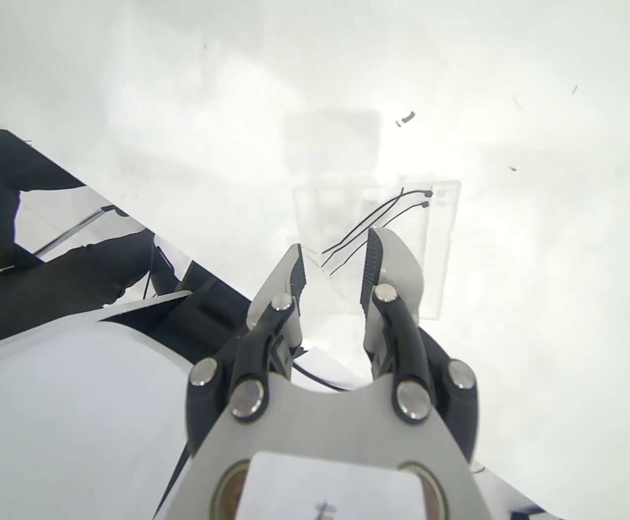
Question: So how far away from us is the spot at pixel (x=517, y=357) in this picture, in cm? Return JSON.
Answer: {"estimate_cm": 19.8}

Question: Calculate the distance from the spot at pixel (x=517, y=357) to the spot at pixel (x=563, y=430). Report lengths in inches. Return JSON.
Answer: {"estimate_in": 4.6}

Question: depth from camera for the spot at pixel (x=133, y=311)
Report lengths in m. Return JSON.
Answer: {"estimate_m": 0.335}

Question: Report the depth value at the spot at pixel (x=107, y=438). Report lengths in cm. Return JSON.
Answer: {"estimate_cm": 18.3}

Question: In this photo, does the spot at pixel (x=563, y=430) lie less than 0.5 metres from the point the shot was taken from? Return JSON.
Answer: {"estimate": true}

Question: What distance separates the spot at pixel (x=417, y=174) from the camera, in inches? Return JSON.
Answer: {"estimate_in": 6.0}

